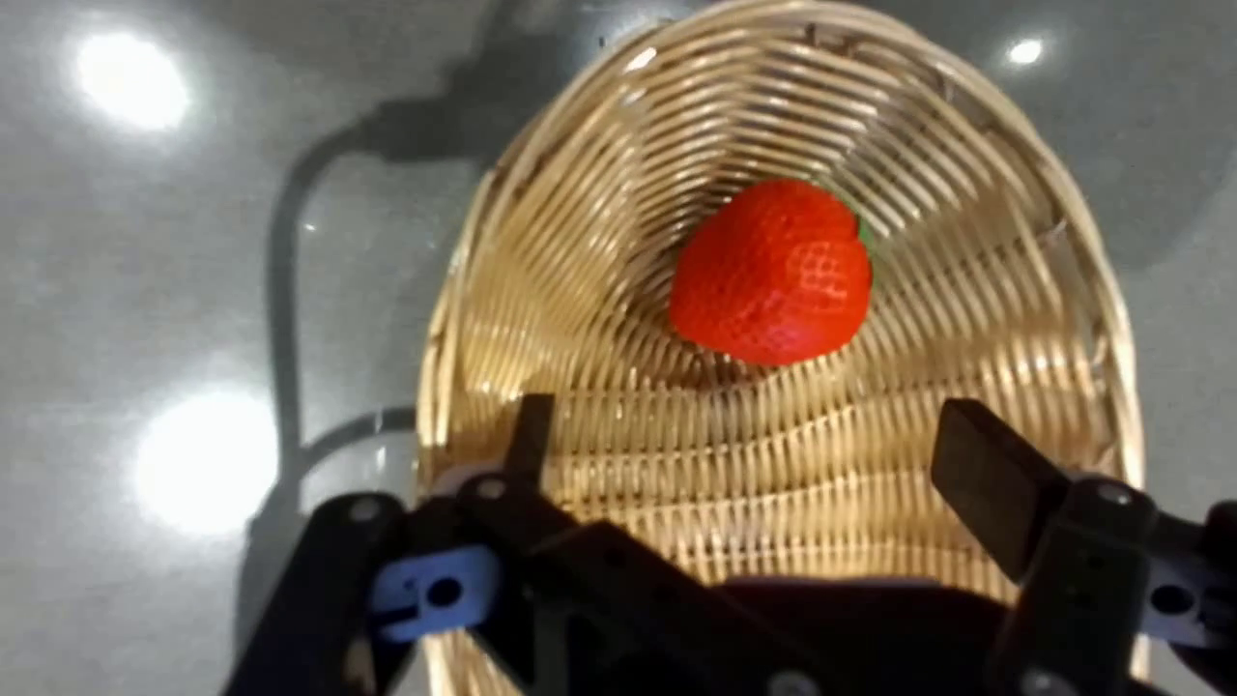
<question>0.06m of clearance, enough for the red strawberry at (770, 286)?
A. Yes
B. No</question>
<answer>A. Yes</answer>
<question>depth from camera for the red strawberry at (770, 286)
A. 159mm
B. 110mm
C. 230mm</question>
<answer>A. 159mm</answer>
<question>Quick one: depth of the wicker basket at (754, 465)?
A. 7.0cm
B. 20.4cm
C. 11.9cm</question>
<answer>B. 20.4cm</answer>
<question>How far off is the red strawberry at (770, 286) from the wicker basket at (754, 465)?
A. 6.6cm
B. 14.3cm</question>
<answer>A. 6.6cm</answer>
